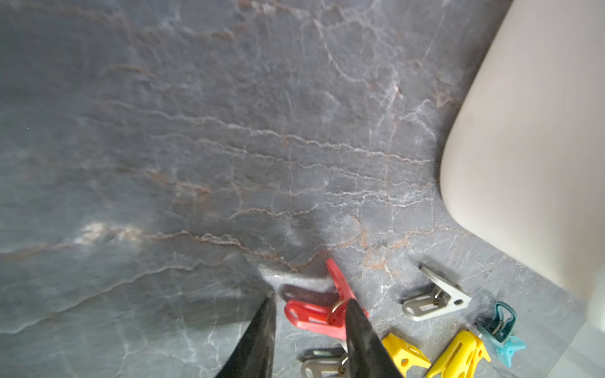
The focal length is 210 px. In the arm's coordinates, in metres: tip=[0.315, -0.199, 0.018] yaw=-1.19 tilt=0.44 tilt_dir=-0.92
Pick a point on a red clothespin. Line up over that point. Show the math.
Red clothespin: pixel (314, 315)
Where the gripper would land: (303, 298)
Offset right in the image ~ 0.003 m
Offset up in the image ~ -0.007 m
Image right, in the arm's axes = (cos(yaw), sin(yaw)) = (cos(-1.19), sin(-1.19)) = (0.372, -0.928)
Image up, in the arm's axes = (-sin(yaw), cos(yaw)) = (0.928, 0.372)
Move = offset right * image right + offset up * image up = 0.003 * (0.372, -0.928) + (-0.007) * (0.928, 0.372) = (-0.005, -0.005) m
Target = tip + move = (0.315, -0.199) + (-0.005, -0.005) = (0.310, -0.204) m
Distance to move = sqrt((-0.005)**2 + (-0.005)**2) = 0.007 m
Lined up before moving (within 0.02 m)? 0.007 < 0.02, so yes
